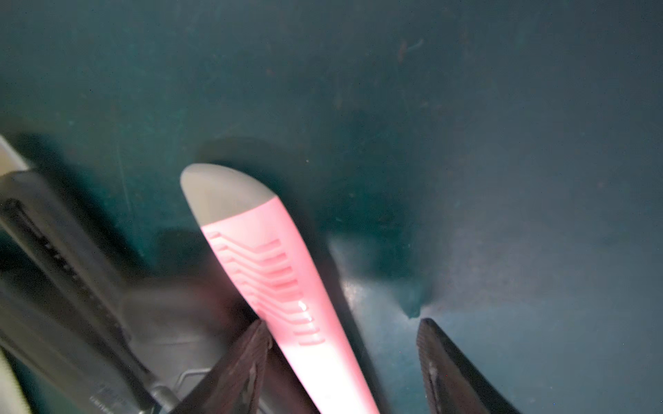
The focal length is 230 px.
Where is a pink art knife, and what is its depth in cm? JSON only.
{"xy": [265, 261], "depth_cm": 8.2}
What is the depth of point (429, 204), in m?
0.091
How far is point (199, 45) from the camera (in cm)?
8.2
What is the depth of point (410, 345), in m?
0.109
